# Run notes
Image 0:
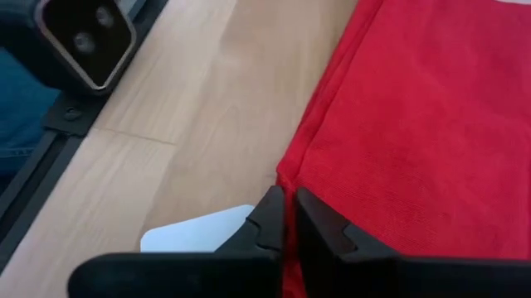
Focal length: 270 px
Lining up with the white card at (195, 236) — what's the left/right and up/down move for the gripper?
left: 1.6 in, then down: 0.7 in

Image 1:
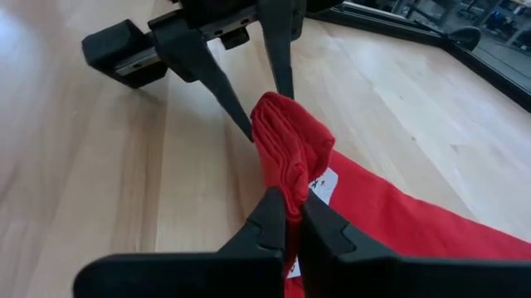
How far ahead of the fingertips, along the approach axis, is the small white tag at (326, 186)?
2.6 in

